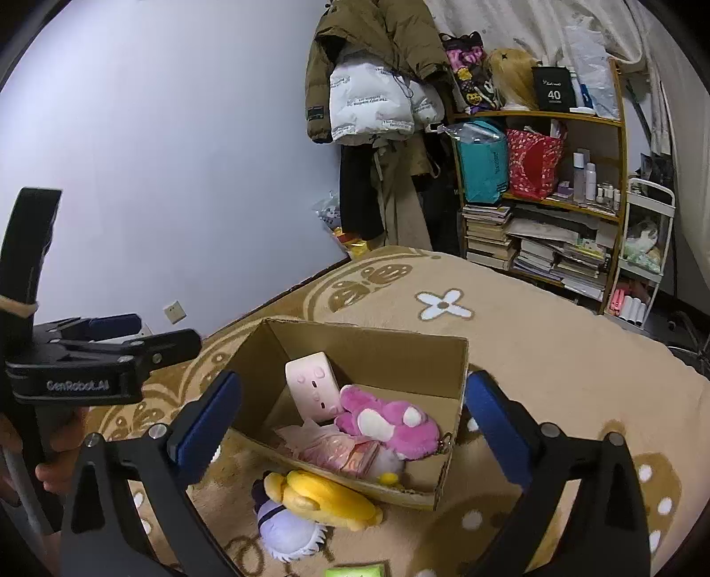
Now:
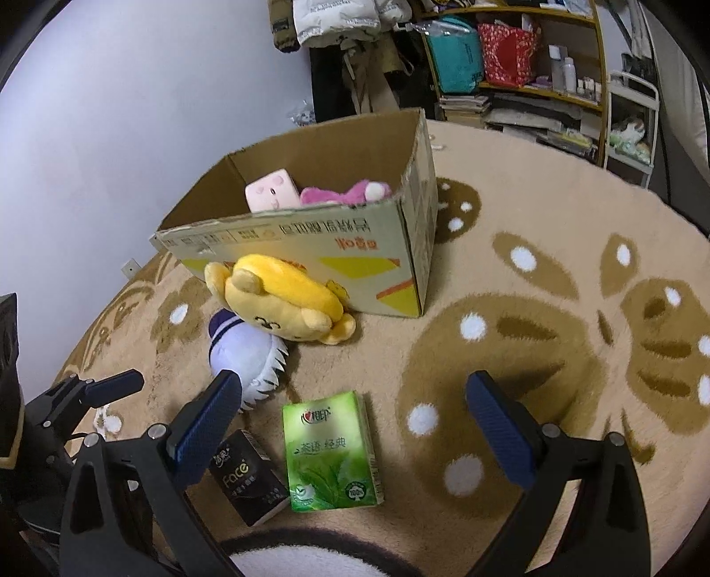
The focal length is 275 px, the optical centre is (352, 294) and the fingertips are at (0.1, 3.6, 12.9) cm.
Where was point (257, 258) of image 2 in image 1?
[313, 483]
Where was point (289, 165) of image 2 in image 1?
[328, 347]
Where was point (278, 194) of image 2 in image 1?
[319, 387]
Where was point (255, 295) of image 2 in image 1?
[311, 510]
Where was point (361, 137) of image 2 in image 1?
[405, 347]
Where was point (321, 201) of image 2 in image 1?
[360, 408]
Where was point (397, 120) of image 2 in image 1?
[442, 344]
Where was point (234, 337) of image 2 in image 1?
[286, 521]
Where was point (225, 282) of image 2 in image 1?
[283, 492]
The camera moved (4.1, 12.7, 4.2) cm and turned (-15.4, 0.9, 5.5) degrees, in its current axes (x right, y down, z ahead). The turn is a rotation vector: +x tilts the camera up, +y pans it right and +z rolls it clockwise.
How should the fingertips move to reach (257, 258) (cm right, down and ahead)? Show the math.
Match in image 1: (313, 483)
Lens distortion: too large to triangulate
Estimated depth ≈ 17.5 cm
Right of the camera ≈ -6.4 cm
Down from the camera ≈ -2.4 cm
From the fingertips = (right, down, depth) - fingertips = (-6.4, -2.4, 17.5) - (0.1, 3.6, 12.9) = (-6.5, -6.0, 4.6) cm
Would closing now pinch that exact spot? no
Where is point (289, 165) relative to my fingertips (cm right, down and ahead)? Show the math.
Match in image 1: (328, 347)
Lens distortion: too large to triangulate
Estimated depth ≈ 28.2 cm
Right of the camera ≈ -7.2 cm
Down from the camera ≈ -14.7 cm
From the fingertips = (right, down, depth) - fingertips = (-7.2, -14.7, 28.2) - (0.1, 3.6, 12.9) = (-7.3, -18.3, 15.3) cm
Would closing now pinch that exact spot? no
